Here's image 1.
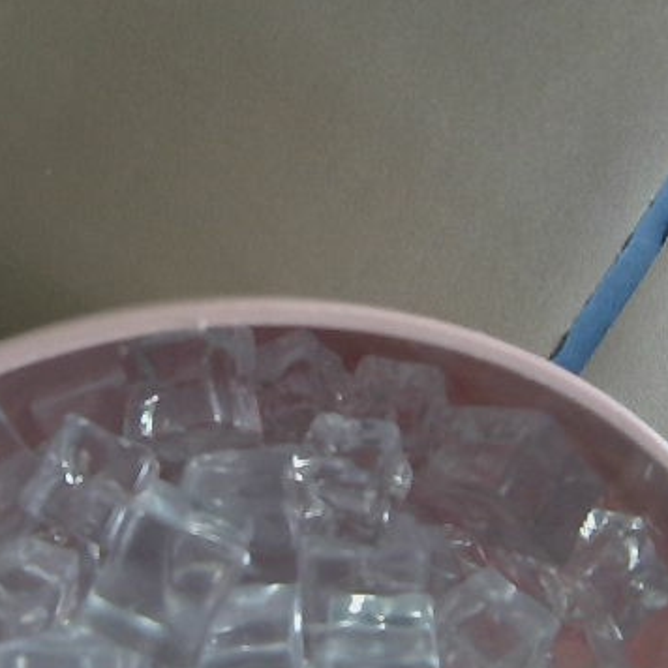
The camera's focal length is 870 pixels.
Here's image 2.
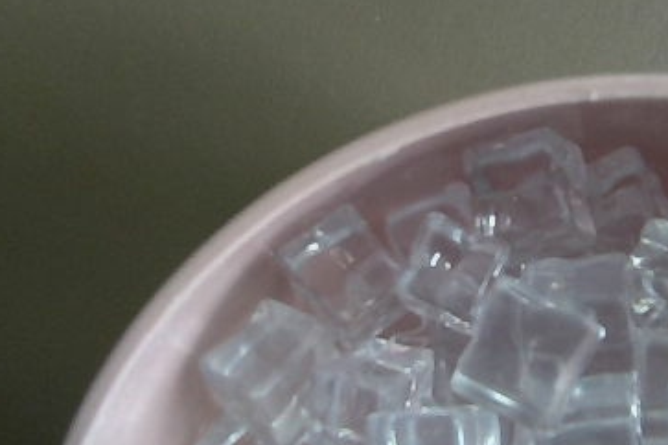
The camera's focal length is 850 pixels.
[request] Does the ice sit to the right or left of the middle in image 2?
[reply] Right.
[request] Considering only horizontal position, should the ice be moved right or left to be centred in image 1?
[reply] Right.
